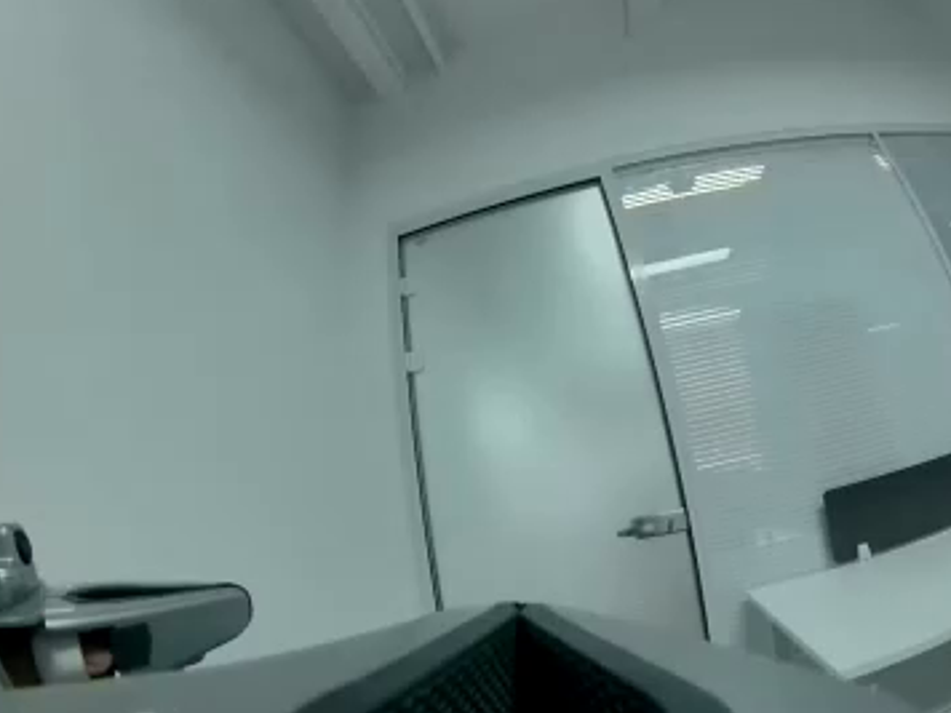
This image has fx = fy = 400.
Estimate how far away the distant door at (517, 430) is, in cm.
135.1
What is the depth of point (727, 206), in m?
1.283
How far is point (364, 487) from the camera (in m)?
1.385
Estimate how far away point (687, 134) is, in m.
1.378
